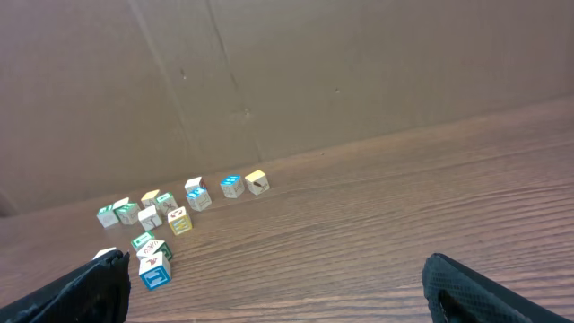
(1) If I'm looking through this camera, how far away is the spot at pixel [47, 147]? Answer in centimetres. Number only.
Solution: 73.0
(2) Checking: how far is the spot at pixel [60, 166] from my camera right now? Answer in centimetres. Number only.
Solution: 75.2
(3) What's the distance to the spot at pixel [114, 161] from the camera position? Answer in centimetres. Number only.
Solution: 71.8
(4) Which is the closer of the two, the spot at pixel [552, 304] or the spot at pixel [313, 213]?
Solution: spot at pixel [552, 304]
(5) From the camera's viewpoint, is the spot at pixel [168, 154] closer in than the spot at pixel [343, 160]? True or false?
Solution: false
(6) How far apart, point to point, are the spot at pixel [60, 166] and the spot at pixel [114, 161]? Answer in centimetres. Number only.
Solution: 16.6
(7) Straight-line distance, the spot at pixel [168, 154] to the spot at pixel [343, 160]? Answer in centimetres. Number only.
Solution: 40.7
